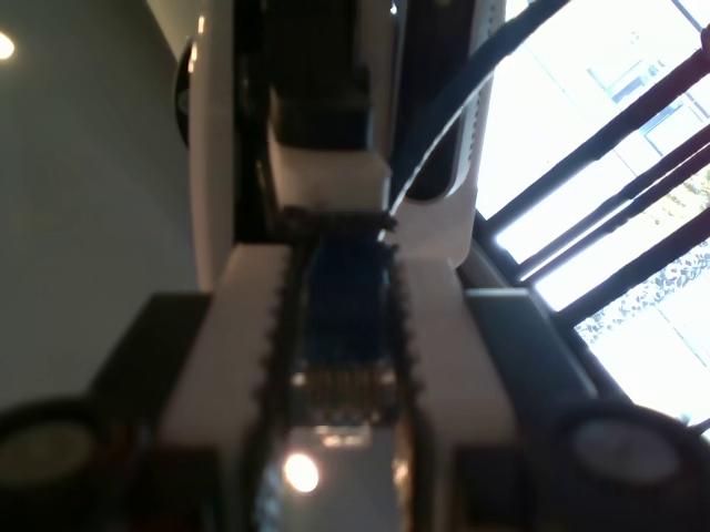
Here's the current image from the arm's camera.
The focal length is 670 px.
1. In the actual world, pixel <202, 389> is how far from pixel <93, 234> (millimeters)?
~2181 mm
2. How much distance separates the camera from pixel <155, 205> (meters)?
~2.211 m
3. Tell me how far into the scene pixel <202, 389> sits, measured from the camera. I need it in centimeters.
~7.8 cm
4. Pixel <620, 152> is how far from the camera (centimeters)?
~250.2 cm
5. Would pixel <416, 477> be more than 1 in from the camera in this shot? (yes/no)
yes
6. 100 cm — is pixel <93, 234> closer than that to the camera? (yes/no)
no
